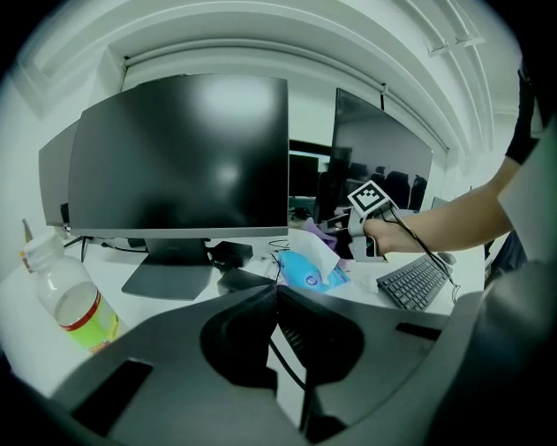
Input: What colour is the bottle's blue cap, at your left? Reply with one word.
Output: White
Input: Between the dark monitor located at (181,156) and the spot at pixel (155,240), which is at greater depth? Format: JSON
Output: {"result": "spot at pixel (155,240)"}
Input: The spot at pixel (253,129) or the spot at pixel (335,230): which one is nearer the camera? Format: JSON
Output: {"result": "spot at pixel (253,129)"}
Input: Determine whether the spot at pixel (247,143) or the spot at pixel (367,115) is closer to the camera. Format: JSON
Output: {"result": "spot at pixel (247,143)"}
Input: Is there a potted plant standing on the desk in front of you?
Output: No, none is visible
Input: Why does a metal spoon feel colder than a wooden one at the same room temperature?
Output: Metal conducts heat away from your hand faster than wood does.
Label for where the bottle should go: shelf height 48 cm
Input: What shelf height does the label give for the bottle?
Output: 48 cm
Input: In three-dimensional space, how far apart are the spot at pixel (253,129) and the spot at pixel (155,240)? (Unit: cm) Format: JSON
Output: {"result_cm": 36.0}
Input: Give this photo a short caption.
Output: Office desk with screens, seen from a gripper
